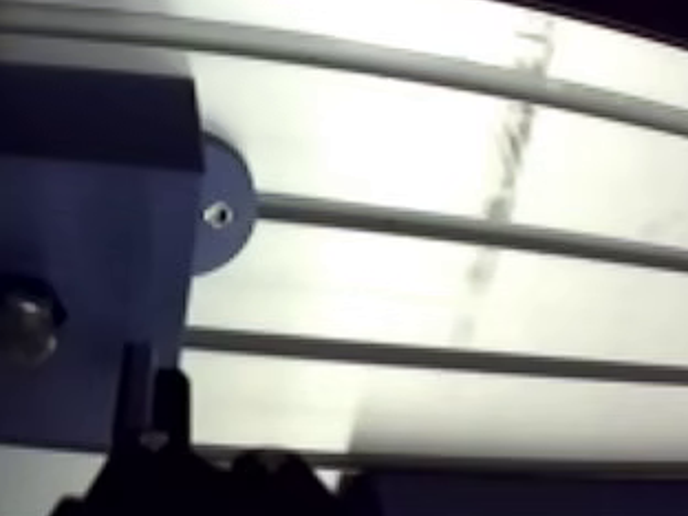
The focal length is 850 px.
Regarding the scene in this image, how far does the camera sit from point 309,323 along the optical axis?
27.8 cm

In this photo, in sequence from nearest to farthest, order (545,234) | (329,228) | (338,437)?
(329,228) → (545,234) → (338,437)

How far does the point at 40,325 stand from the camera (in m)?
0.171

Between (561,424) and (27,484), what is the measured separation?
0.680 ft

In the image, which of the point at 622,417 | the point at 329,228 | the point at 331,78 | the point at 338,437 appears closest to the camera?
the point at 331,78

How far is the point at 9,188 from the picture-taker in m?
0.164

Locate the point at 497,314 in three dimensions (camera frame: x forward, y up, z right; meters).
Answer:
(0.290, -0.019, 0.053)

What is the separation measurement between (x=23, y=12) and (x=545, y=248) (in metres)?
0.183

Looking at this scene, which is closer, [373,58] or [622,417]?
[373,58]

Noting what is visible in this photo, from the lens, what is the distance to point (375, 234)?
0.875 ft

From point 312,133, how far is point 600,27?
9.7cm

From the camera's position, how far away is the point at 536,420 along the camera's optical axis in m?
0.320

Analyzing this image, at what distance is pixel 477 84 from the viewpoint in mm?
253

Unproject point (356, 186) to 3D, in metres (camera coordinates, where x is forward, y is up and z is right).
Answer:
(0.257, 0.022, 0.004)

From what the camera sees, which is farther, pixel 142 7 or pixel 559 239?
pixel 559 239

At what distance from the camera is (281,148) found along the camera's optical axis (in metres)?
0.246

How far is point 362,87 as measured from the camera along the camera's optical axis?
0.796 feet

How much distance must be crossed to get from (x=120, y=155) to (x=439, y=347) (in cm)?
15.4

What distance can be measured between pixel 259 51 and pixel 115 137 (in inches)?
2.76

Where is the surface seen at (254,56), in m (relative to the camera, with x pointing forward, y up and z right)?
(0.234, 0.057, -0.024)

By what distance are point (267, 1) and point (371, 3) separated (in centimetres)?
2.9

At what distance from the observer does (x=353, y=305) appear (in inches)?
10.93

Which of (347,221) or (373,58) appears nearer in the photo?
(373,58)
